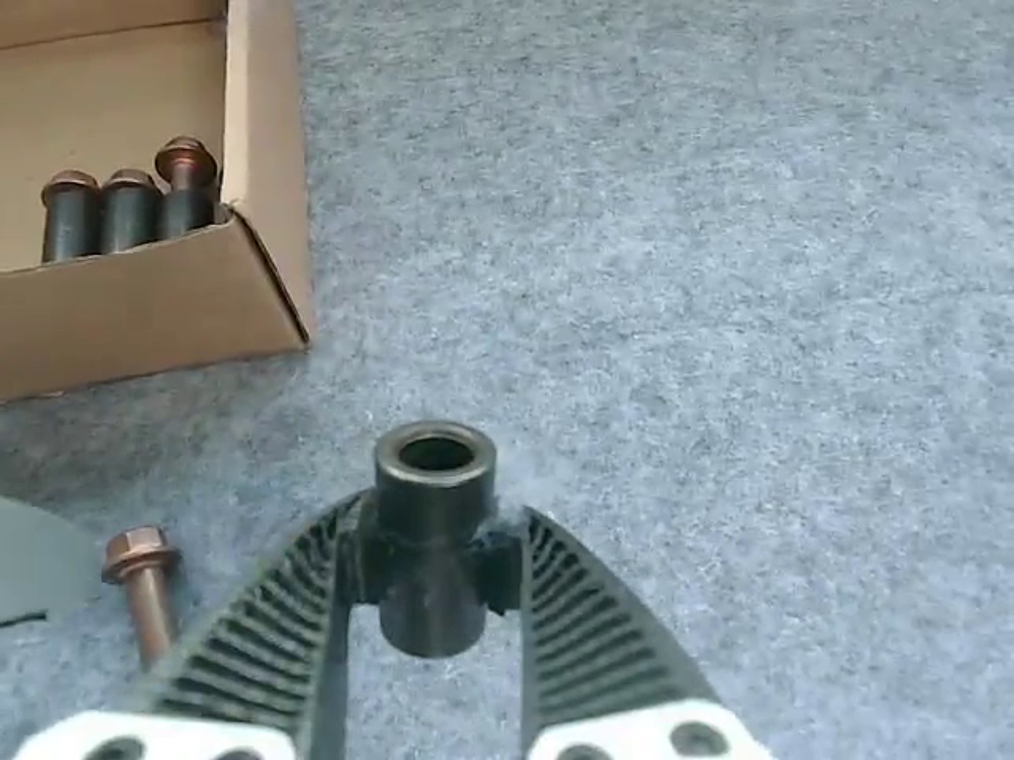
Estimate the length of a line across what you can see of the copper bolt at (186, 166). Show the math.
True size: about 1.8 cm
Edges: (186, 136), (186, 187)
Size in the image = 187 - 136 = 51 px
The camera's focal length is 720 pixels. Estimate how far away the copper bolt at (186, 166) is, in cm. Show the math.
Distance from the camera = focal length * true size / size in the image = 720 * 1.8 / 51 = 25.4 cm
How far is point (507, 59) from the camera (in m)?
0.300
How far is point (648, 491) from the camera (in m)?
0.204
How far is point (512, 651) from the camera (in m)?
0.184
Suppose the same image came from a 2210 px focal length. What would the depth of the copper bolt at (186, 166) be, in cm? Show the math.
Distance from the camera = focal length * true size / size in the image = 2210 * 1.8 / 51 = 78.0 cm
